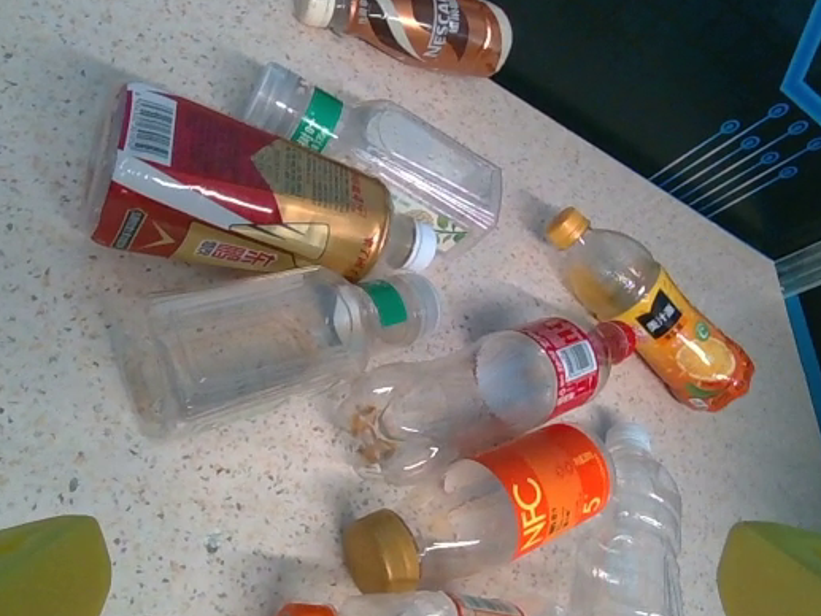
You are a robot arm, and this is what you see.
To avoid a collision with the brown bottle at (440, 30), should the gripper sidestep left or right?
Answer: left
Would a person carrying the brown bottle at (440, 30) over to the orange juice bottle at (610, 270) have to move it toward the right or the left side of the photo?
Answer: right
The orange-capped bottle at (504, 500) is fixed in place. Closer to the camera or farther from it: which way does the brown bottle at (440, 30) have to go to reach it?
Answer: closer
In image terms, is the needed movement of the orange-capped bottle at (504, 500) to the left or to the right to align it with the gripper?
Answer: left
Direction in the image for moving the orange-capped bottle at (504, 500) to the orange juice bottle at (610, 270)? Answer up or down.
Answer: up
